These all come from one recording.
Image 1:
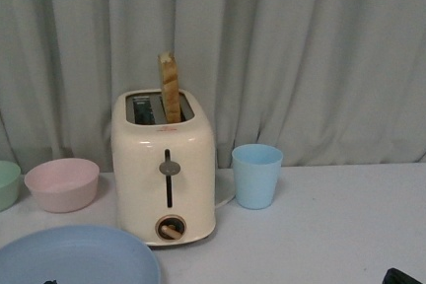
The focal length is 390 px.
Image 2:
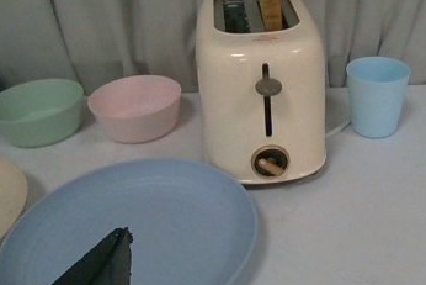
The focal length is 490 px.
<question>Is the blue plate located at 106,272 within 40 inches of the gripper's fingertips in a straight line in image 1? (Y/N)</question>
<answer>Y</answer>
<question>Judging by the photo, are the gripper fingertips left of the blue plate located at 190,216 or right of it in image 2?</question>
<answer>right</answer>
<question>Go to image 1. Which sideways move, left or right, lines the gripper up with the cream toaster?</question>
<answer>left</answer>
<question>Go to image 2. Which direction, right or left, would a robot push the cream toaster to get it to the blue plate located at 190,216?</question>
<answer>left</answer>
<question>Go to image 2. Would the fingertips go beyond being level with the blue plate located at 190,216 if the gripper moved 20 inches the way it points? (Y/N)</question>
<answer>Y</answer>
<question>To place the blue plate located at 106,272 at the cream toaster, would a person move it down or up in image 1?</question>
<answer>up</answer>
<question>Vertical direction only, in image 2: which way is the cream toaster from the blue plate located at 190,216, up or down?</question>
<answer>up</answer>
